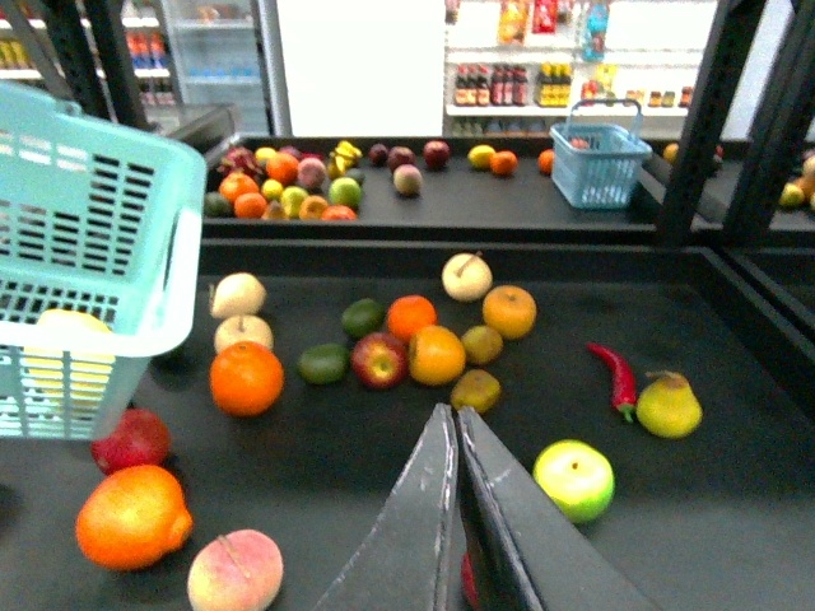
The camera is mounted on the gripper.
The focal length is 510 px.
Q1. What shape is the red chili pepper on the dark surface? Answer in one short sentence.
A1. It is long, thin and slightly curved.

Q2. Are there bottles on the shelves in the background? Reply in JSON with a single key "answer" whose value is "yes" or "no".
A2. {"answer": "yes"}

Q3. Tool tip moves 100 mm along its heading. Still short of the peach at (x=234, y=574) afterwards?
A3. Yes

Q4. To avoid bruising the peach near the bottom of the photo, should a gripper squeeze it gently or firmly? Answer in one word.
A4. Gently

